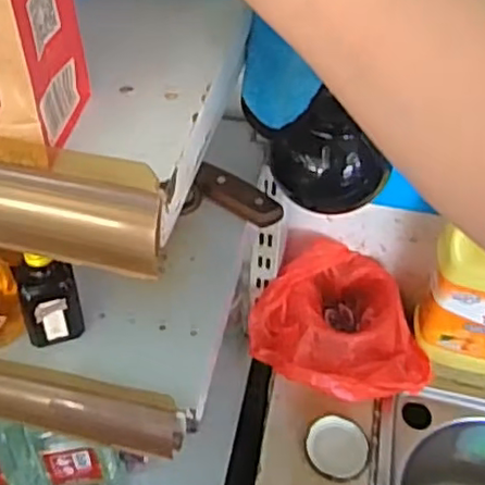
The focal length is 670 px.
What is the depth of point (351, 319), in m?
0.673
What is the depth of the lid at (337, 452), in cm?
67.6
